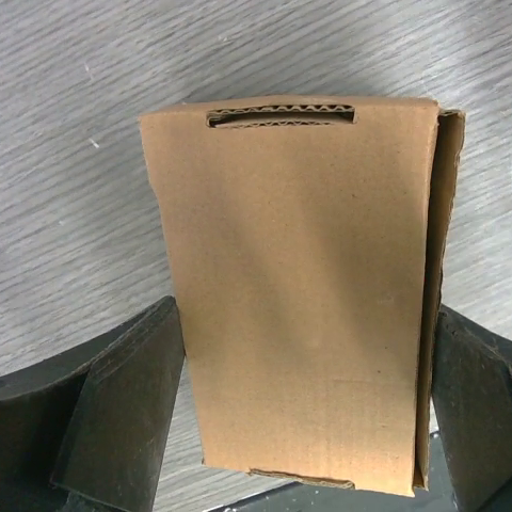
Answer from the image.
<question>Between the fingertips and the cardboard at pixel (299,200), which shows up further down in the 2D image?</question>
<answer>the fingertips</answer>
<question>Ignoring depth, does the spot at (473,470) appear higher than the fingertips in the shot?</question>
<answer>no</answer>
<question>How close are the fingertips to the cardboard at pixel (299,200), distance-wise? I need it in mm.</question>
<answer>49</answer>
